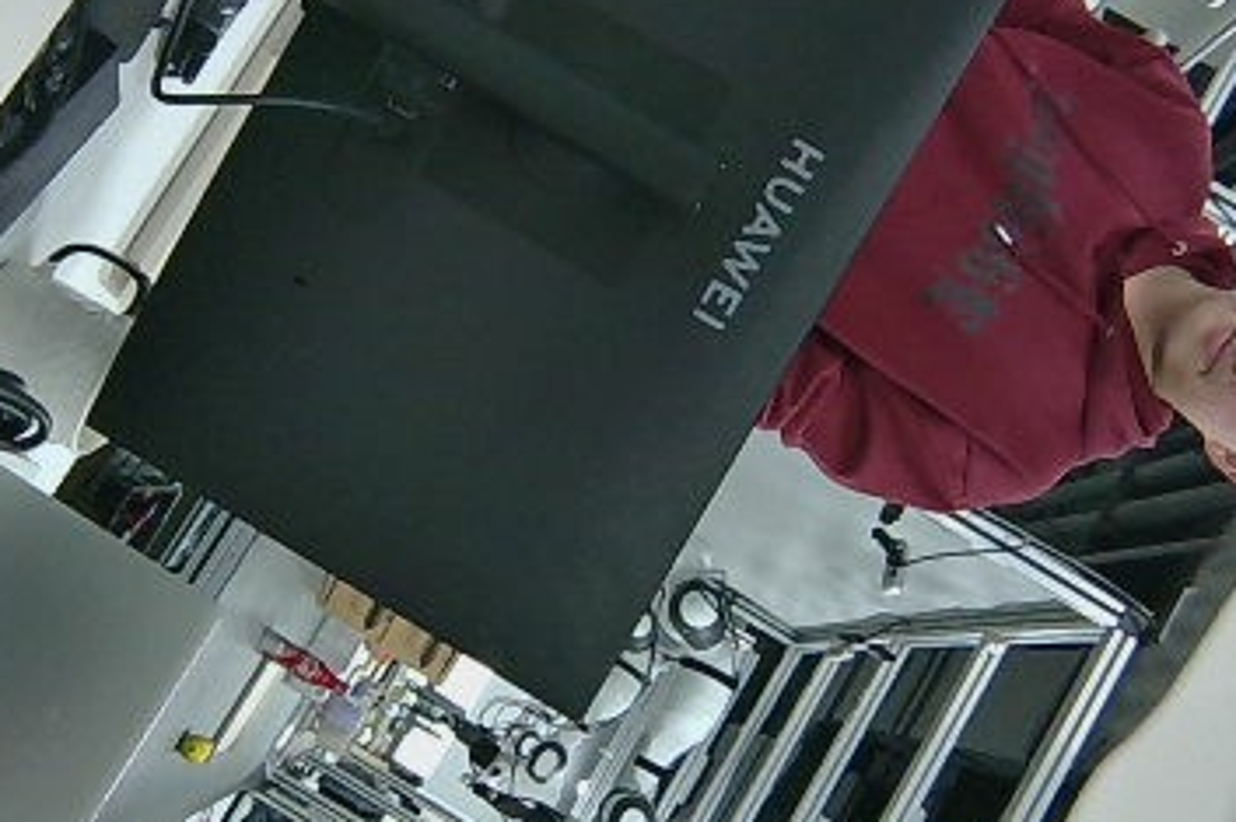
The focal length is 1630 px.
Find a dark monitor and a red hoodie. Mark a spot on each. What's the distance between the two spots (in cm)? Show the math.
Dark monitor: pixel (467, 355), depth ≈ 85.1 cm
Red hoodie: pixel (964, 372), depth ≈ 162.4 cm
Offset in the image plane ≈ 47.0 cm
Depth offset = 162.4 - 85.1 = 77.3 cm
Distance = √(offset in the image plane² + depth offset²) = √(47.0² + 77.3²) = 90.5 cm
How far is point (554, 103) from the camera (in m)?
0.77
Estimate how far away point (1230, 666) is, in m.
0.10
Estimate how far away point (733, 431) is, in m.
0.84
